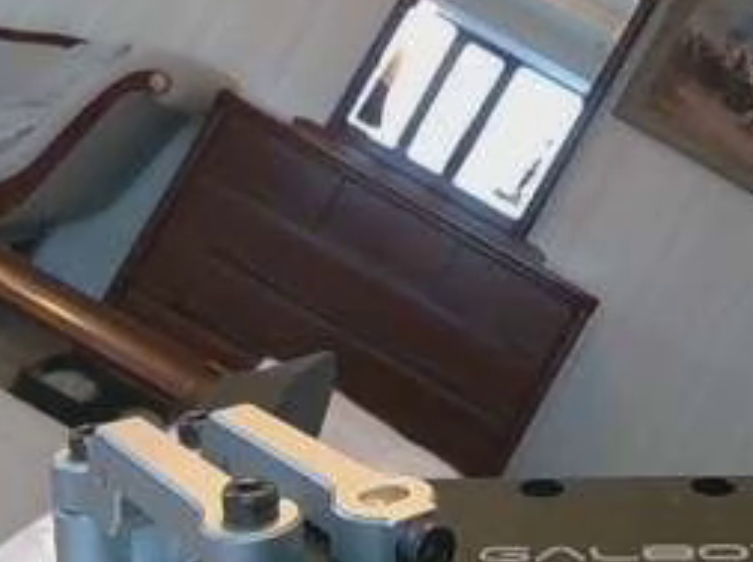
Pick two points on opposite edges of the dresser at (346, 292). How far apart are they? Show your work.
Real size ≈ 113.5 cm
Edges: (169, 191), (541, 403)
Size in pixels = √((541 − 169)² + (403 − 191)²) = 428 px
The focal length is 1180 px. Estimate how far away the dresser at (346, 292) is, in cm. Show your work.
Depth = focal length × real size ÷ size in pixels = 1180 × 113.5 ÷ 428 = 312.9 cm
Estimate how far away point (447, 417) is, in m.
3.111
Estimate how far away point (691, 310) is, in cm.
362.9
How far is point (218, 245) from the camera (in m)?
3.093
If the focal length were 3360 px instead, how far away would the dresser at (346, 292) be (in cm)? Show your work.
Depth = focal length × real size ÷ size in pixels = 3360 × 113.5 ÷ 428 = 891.0 cm
